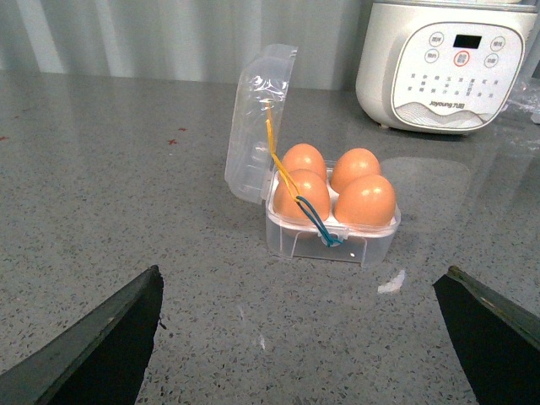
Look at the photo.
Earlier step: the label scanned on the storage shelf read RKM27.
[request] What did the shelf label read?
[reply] RKM27
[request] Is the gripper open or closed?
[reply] The gripper is open.
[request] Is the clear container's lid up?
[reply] Yes, the clear container's lid is up.
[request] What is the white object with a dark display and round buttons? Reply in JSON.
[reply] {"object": "kitchen appliance"}
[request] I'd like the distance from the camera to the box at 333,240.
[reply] 23.0 cm
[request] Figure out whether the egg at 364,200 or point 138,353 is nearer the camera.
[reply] point 138,353
